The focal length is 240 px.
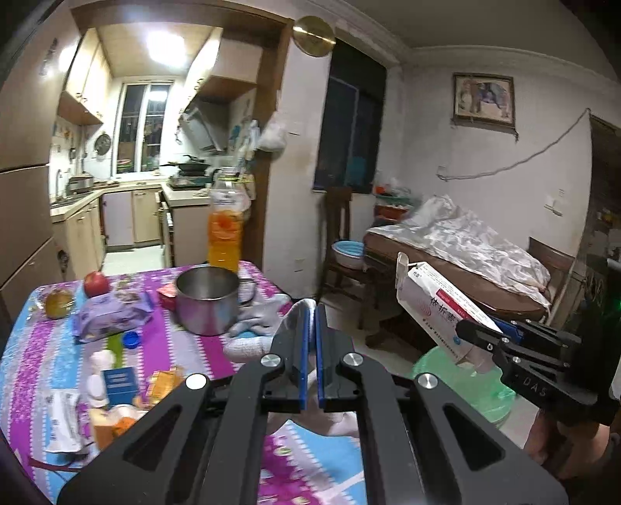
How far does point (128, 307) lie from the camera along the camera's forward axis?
35.6 cm

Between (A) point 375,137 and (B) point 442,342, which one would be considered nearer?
(B) point 442,342

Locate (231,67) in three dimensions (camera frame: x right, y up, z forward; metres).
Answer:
(-0.568, 1.312, 1.190)

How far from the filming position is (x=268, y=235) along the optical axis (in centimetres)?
157.4

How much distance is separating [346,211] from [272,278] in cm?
79.0

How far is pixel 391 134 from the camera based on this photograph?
2045mm

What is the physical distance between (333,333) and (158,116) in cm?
374.8

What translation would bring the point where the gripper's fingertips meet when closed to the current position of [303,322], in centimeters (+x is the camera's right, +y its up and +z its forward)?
(-0.4, 0.5, -2.6)

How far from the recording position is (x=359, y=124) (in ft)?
6.06

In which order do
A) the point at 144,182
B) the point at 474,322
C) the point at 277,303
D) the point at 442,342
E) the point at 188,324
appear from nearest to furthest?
the point at 474,322, the point at 442,342, the point at 188,324, the point at 277,303, the point at 144,182

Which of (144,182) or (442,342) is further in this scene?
(144,182)

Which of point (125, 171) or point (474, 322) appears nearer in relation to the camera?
point (474, 322)

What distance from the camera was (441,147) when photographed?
172.8 cm

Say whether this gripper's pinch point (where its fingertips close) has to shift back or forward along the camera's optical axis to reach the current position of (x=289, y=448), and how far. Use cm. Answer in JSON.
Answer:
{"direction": "forward", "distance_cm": 10.3}

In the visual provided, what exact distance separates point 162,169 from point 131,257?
1.33 meters

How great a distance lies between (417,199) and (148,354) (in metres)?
2.11

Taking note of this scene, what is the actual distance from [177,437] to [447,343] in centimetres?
21.5

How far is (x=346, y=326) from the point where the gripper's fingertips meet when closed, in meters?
1.66

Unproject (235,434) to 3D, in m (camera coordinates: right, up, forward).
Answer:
(-0.020, -0.046, 0.047)

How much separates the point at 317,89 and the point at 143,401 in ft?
5.92

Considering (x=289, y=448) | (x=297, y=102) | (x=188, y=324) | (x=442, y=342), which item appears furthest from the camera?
(x=297, y=102)

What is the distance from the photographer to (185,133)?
260.7cm

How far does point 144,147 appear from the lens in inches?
96.71

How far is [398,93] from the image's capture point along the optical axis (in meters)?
1.88

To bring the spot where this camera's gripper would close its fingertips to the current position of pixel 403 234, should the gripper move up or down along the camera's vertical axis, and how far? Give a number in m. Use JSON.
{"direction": "up", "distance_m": 0.163}

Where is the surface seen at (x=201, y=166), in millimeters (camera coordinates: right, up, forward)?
(-1030, 833, 1910)

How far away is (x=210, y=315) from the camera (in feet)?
1.31
